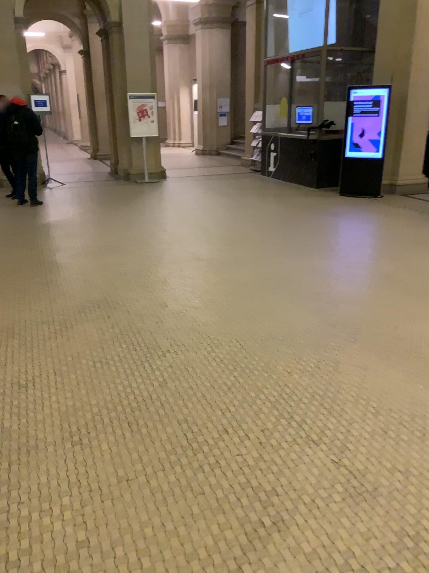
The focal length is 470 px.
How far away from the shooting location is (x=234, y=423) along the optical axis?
2.38m

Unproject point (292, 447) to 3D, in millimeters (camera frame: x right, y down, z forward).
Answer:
(366, 773, 2193)

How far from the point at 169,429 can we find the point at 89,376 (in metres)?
0.72

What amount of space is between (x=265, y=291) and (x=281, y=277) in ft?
1.26

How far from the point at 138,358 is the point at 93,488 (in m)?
1.10

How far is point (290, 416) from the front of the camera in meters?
2.42

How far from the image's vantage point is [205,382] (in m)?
2.73

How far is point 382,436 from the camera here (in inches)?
88.9

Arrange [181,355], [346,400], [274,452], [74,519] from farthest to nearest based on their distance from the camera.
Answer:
[181,355]
[346,400]
[274,452]
[74,519]

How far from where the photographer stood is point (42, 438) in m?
2.27

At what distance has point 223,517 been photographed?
1826mm

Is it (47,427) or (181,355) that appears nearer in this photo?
(47,427)

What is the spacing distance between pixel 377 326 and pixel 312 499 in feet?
5.82

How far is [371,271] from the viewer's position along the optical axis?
180 inches

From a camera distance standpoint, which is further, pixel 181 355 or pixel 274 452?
pixel 181 355

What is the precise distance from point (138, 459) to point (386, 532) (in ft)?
3.47

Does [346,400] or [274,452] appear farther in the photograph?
[346,400]

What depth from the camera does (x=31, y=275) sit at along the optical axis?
14.9 ft

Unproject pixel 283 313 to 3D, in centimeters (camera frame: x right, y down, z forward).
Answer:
(54, 26, 366)

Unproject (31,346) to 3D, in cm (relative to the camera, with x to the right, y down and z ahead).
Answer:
(-122, 44, 316)

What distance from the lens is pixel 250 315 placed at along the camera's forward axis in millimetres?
3621

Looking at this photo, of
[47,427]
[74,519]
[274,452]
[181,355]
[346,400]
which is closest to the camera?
[74,519]

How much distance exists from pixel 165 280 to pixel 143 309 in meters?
0.68
